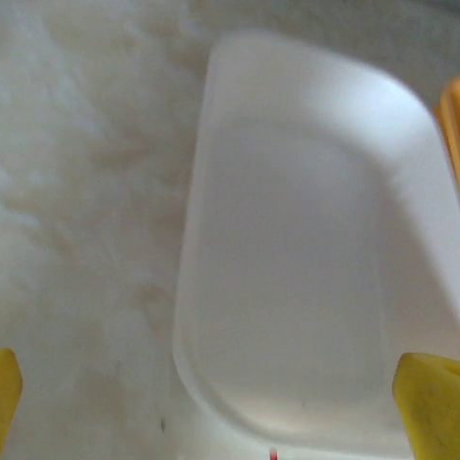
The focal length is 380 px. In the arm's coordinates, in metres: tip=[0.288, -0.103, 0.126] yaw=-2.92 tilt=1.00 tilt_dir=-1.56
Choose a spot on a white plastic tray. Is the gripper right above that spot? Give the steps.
White plastic tray: pixel (306, 241)
Spot straight below the gripper: (136, 407)
Gap right in the image ≈ 0.106 m
Gap up in the image ≈ 0.107 m
Image right, in the arm's axes = (cos(yaw), sin(yaw)) = (cos(-2.92), sin(-2.92)) = (-0.976, -0.220)
Image up, in the arm's axes = (-sin(yaw), cos(yaw)) = (0.220, -0.976)
Move = gap right * image right + gap up * image up = 0.106 * (-0.976, -0.220) + 0.107 * (0.220, -0.976) = (-0.080, -0.128) m
Target = tip + move = (0.288, -0.103) + (-0.080, -0.128) = (0.208, -0.231) m
Length of the move = sqrt((-0.080)^2 + (-0.128)^2) = 0.151 m
Lined up (within 0.02 m)? 0.151 >= 0.02, so no
